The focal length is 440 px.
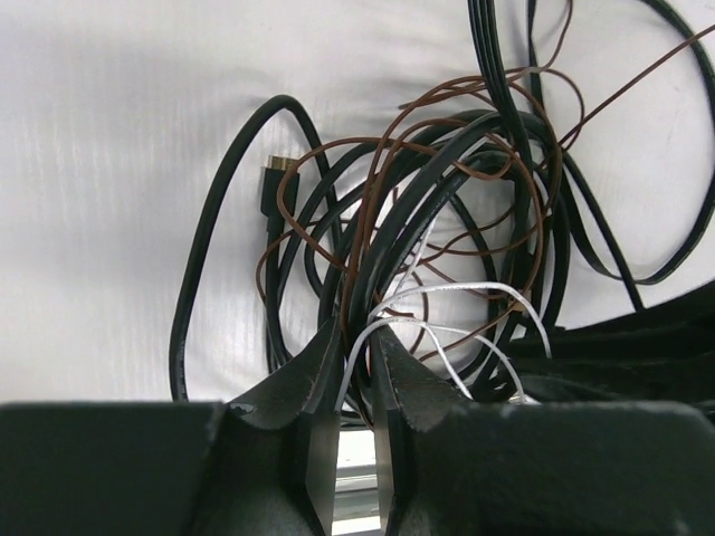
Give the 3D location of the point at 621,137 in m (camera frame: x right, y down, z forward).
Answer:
(0.148, -0.077, 0.230)

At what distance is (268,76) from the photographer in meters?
0.18

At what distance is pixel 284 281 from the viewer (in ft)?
0.66

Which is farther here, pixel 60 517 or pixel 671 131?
pixel 671 131

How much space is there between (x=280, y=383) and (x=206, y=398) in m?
0.14

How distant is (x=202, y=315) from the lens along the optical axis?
205mm

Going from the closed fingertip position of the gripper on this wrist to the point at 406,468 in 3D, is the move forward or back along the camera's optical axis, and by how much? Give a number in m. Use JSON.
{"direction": "back", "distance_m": 0.098}

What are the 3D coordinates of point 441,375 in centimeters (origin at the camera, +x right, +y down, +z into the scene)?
(5.2, 5.4, 24.6)

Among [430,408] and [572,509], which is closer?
[572,509]

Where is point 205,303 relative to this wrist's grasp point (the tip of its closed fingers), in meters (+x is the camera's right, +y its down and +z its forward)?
(-0.066, -0.006, 0.054)

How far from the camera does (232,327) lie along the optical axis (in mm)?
210

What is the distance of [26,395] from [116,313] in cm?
5.4

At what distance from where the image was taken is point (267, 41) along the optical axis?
181 mm

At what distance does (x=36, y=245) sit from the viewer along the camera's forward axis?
0.588ft

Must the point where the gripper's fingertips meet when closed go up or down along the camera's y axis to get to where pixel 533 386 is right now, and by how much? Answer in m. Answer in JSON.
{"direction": "down", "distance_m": 0.032}

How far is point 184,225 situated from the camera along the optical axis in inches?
7.55

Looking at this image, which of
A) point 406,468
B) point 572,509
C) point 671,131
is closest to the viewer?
point 572,509

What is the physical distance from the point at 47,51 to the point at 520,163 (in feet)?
0.64

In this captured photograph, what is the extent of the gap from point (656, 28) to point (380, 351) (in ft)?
0.79

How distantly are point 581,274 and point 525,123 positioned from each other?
100 millimetres

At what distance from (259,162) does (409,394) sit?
14.3 cm

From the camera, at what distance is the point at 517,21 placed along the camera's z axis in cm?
20.4

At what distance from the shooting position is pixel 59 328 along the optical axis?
19.0 cm

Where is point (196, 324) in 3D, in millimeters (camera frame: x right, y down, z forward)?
(-72, 21, 205)

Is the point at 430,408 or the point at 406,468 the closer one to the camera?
the point at 406,468

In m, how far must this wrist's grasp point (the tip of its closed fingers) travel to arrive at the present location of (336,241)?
0.06

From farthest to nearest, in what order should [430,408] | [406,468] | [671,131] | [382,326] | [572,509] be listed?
[671,131]
[382,326]
[430,408]
[406,468]
[572,509]
